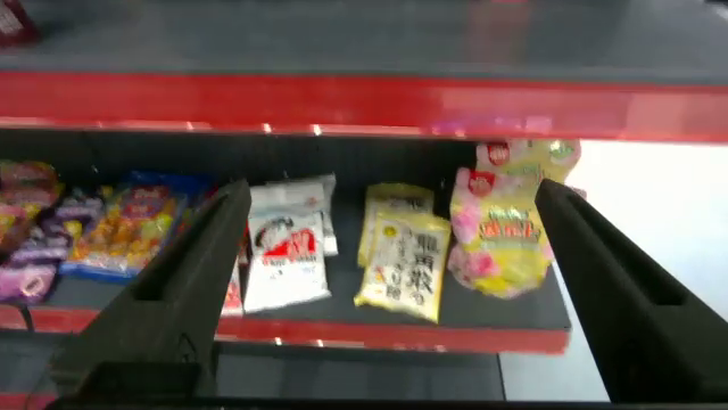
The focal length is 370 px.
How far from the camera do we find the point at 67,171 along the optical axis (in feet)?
2.642

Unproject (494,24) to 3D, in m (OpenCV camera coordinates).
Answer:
(0.112, -0.157, 0.328)

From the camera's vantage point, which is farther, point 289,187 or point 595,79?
point 289,187

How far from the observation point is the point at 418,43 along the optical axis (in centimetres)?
30.0

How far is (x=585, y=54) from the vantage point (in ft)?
0.934

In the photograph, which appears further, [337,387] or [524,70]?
[337,387]

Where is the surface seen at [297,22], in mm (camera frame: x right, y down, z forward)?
(-61, -164, 337)

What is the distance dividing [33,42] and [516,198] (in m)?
0.543

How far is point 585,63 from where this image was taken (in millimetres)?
273

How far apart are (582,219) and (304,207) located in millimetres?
602

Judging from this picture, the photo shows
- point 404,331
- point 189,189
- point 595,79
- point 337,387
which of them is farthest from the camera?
point 337,387

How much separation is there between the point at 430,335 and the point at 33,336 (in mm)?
1086

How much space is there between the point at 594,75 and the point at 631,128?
5.0 centimetres

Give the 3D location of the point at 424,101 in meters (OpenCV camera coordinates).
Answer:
(0.043, -0.074, 0.270)

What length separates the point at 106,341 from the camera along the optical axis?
0.068m

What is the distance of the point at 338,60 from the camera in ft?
0.915

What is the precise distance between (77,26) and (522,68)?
382mm

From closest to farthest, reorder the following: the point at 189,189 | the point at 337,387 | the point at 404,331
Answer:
the point at 404,331 → the point at 189,189 → the point at 337,387

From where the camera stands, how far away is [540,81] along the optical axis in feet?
0.865

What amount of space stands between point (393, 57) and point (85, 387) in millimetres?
272

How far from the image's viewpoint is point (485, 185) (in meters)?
0.535

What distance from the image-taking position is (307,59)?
28.1 centimetres

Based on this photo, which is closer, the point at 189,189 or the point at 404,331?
the point at 404,331
